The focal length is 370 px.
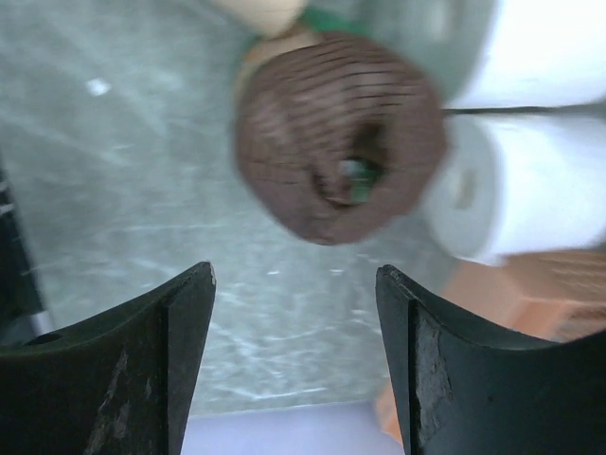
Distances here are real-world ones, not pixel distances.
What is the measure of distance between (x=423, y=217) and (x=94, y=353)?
0.347 m

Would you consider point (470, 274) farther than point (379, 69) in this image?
Yes

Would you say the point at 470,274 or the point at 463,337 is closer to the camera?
the point at 463,337

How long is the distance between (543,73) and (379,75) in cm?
10.5

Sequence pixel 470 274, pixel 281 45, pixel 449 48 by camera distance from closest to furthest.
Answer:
pixel 281 45, pixel 449 48, pixel 470 274

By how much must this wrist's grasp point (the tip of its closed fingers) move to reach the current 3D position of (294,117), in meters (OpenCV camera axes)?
(-0.003, -0.062, 0.005)

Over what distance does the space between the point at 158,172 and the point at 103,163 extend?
39mm

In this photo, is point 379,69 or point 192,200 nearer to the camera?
point 379,69

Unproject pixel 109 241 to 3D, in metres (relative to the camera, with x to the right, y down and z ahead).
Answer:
(-0.173, 0.014, 0.320)

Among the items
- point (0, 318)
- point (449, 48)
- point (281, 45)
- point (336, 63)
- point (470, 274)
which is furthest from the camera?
point (470, 274)

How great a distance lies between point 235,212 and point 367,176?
0.559ft

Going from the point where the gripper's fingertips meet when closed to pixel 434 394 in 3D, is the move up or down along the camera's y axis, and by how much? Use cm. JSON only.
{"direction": "down", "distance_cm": 2.2}

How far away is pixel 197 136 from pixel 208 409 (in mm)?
380

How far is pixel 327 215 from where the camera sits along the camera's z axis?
0.596ft

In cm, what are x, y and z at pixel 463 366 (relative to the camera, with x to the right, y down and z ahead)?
(2.9, 2.7, 7.1)

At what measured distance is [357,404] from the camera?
22.51 inches

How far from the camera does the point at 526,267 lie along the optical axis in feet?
1.252

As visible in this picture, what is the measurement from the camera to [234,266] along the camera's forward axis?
0.362m

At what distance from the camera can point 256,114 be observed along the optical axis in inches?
6.21

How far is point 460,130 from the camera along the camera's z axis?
0.277 meters

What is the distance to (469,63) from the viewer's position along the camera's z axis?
19.8 centimetres

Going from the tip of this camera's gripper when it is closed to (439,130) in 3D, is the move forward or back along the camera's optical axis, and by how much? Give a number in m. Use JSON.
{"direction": "forward", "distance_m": 0.030}

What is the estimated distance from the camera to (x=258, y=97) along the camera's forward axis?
0.157 metres

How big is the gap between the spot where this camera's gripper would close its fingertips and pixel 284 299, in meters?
0.261

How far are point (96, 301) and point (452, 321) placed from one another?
1.190ft

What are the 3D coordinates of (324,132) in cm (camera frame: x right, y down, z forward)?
(0.6, -3.9, 15.7)

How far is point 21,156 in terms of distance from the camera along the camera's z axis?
266 millimetres
